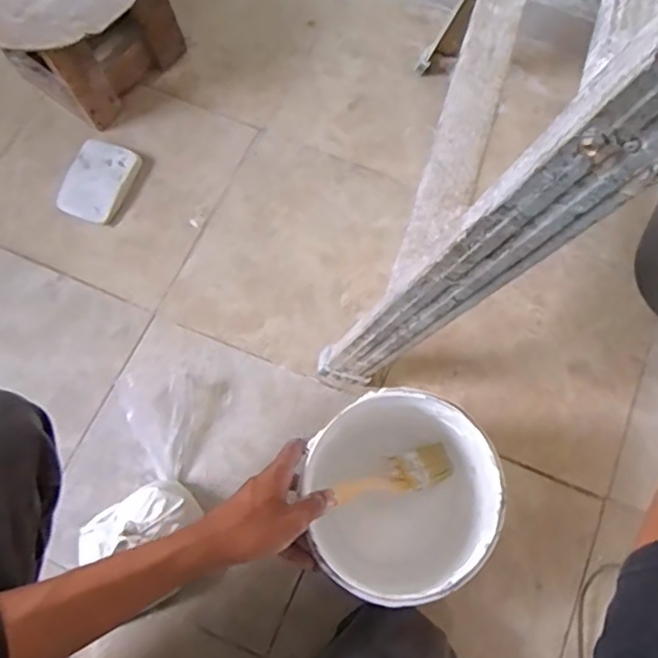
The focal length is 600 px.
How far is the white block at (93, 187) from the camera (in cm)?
79.8
